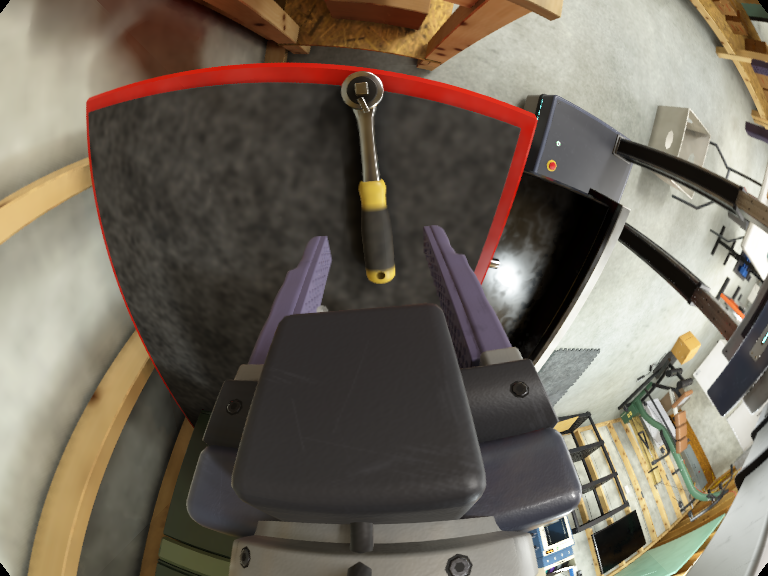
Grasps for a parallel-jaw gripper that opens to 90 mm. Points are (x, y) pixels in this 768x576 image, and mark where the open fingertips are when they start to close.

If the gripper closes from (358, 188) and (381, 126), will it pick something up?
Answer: No

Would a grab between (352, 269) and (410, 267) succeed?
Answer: No

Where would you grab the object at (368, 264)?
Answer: [[346, 184], [396, 180]]

